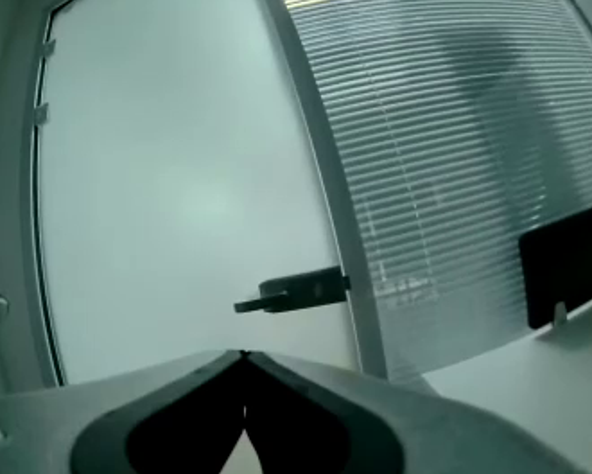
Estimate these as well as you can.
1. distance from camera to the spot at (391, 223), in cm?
61.3 cm
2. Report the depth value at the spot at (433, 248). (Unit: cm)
61.1 cm
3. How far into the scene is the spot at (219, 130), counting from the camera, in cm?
62.3 cm
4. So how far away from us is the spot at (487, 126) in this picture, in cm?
61.8 cm
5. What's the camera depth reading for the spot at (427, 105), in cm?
62.0 cm
